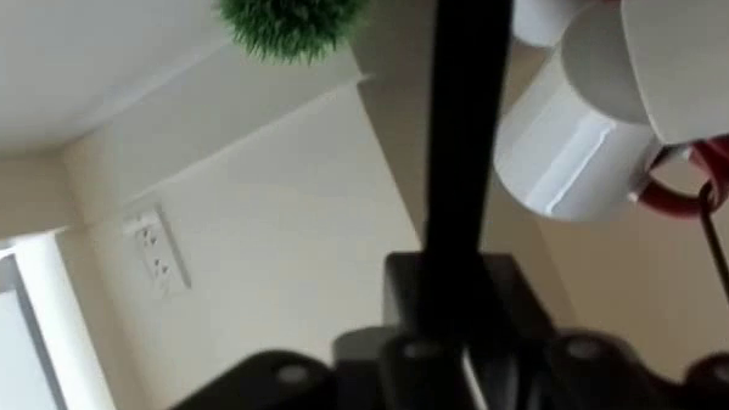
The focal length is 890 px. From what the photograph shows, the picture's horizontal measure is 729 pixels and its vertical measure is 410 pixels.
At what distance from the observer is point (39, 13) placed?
700 mm

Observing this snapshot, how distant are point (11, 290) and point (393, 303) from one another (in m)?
1.065

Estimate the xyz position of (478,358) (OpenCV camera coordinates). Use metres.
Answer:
(0.019, 0.027, 0.157)

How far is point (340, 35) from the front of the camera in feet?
2.169

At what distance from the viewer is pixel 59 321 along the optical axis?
3.654 feet

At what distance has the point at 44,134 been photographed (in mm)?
1041

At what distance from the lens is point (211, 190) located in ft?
3.364

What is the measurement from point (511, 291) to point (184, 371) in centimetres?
98.9

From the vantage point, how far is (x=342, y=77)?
2.992 feet

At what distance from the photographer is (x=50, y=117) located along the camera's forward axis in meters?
0.975

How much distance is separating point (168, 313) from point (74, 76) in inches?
13.37

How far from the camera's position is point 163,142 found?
40.91 inches

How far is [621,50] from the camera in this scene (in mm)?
437

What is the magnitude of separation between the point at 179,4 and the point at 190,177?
28.1cm

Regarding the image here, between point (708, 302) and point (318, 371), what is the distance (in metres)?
1.043

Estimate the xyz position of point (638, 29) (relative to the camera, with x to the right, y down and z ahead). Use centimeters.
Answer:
(11.6, -7.5, 39.6)

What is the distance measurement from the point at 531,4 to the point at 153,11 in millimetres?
393

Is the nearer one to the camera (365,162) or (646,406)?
(646,406)

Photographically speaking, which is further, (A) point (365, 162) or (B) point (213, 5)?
(A) point (365, 162)

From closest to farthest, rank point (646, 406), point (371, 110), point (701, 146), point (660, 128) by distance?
point (646, 406) < point (660, 128) < point (701, 146) < point (371, 110)

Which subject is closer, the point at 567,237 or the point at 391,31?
the point at 391,31

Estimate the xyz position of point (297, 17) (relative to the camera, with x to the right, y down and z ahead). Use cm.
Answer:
(-4.9, -13.4, 63.5)

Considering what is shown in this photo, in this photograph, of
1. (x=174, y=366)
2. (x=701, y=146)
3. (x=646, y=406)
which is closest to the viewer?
(x=646, y=406)
